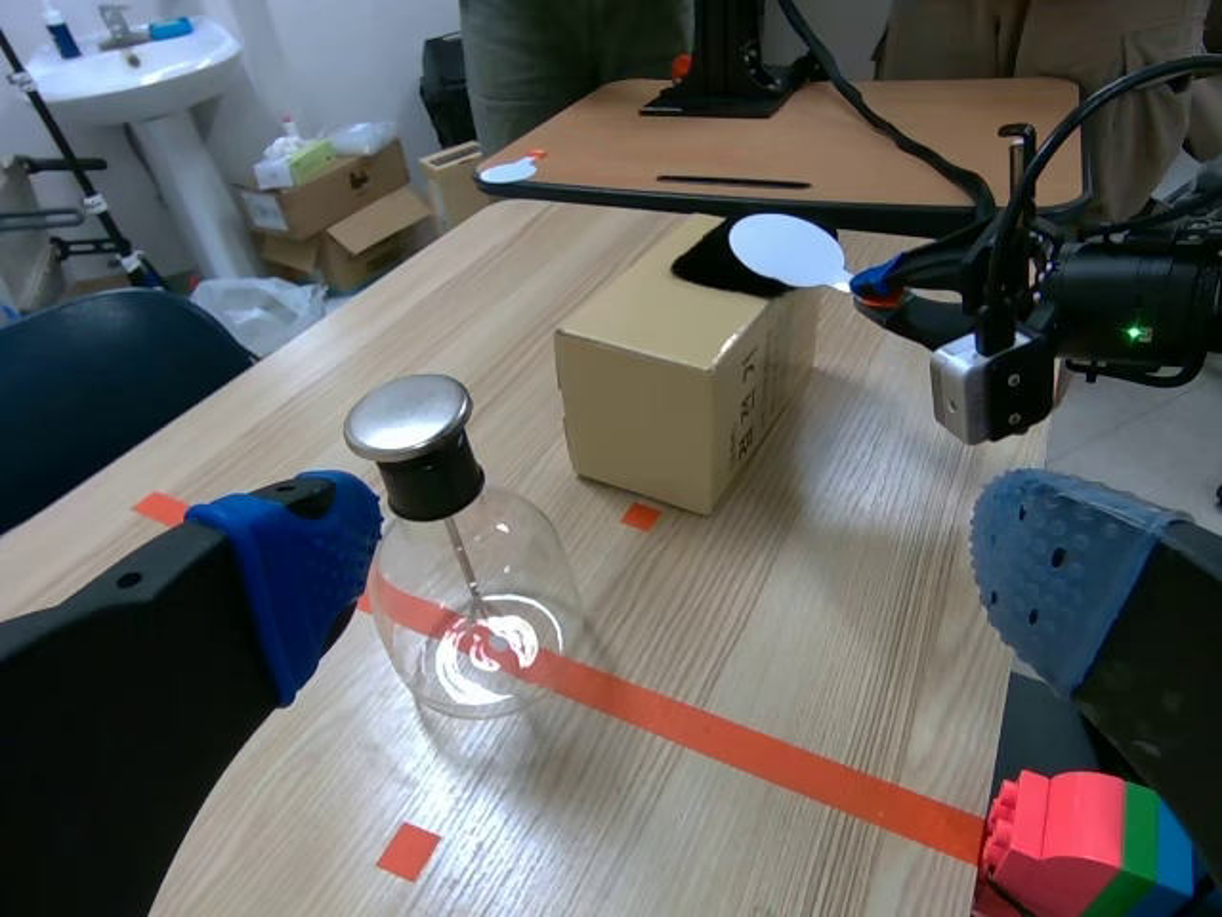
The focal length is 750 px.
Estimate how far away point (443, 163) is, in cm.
200.1
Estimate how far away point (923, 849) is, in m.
0.29
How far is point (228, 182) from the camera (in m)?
2.19
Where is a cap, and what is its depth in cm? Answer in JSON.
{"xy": [409, 425], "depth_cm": 28.0}
